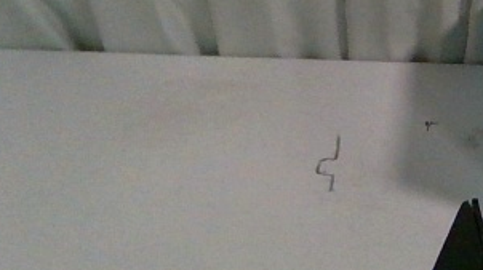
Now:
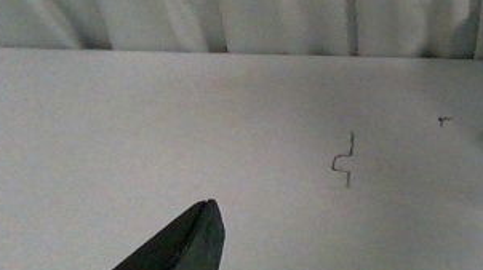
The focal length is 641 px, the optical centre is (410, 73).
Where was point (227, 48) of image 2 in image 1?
[218, 51]
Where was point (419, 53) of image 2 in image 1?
[409, 57]
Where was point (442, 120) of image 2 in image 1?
[428, 125]
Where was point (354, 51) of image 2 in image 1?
[344, 55]
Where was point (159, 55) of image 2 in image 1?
[150, 57]
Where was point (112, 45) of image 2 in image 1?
[104, 47]
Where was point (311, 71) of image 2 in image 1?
[300, 74]
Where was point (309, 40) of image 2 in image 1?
[299, 44]
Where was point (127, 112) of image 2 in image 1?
[115, 114]
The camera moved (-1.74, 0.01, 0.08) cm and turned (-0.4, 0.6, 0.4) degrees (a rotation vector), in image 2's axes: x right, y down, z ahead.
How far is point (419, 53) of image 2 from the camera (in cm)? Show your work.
In image 1: (409, 57)
Lens distortion: small
Corrected for the turn = (409, 57) rotated by (0.4, -0.6, -0.4) degrees = (402, 53)
Parallax in x = 402 − 419 = -17 px
Pixels from centre = 402 − 410 = -8 px
Depth = (focal length × move right − pixels from centre × move ahead) / parallax = (641 × (-1.74) − (-8) × 0.08) / (-17) = (-1115.34 − (-0.64)) / (-17) = -1114.7 / (-17) = 65.6 cm
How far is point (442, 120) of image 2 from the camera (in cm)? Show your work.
In image 1: (428, 125)
Lens distortion: small
Corrected for the turn = (428, 125) rotated by (0.4, -0.6, -0.4) degrees = (422, 120)
Parallax in x = 422 − 442 = -20 px
Pixels from centre = 422 − 410 = 12 px
Depth = (focal length × move right − pixels from centre × move ahead) / parallax = (641 × (-1.74) − 12 × 0.08) / (-20) = (-1115.34 − 0.96) / (-20) = -1116.3 / (-20) = 55.8 cm
